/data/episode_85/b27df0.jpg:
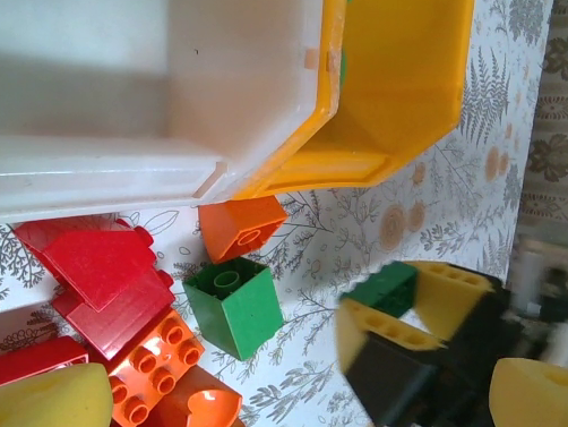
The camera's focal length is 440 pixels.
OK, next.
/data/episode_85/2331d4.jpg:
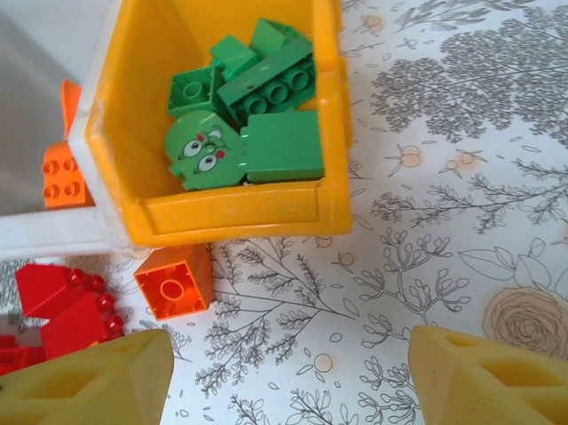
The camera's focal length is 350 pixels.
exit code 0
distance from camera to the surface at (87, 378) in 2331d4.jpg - 0.07m
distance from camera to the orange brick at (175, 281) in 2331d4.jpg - 0.18m
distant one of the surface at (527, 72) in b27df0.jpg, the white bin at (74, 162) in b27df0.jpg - the surface at (527, 72) in b27df0.jpg
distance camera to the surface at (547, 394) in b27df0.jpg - 0.07m
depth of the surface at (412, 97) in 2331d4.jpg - 0.22m
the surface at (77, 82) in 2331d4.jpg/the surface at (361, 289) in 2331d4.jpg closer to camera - the surface at (361, 289) in 2331d4.jpg
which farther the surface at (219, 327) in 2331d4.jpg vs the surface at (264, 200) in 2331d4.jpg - the surface at (219, 327) in 2331d4.jpg
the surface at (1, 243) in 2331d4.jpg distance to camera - 0.21m
